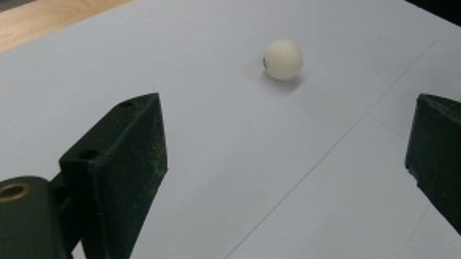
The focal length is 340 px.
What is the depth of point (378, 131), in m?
0.328
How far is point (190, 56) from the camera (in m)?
0.361
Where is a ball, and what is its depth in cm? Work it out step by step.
Location: (283, 59)
Opposite edges: (282, 40), (282, 81)
Size in the image = 81 - 40 = 41 px
True size ≈ 3.9 cm
Distance = focal length × true size / size in the image = 340 × 3.9 / 41 = 32.3 cm
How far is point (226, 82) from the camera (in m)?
0.341
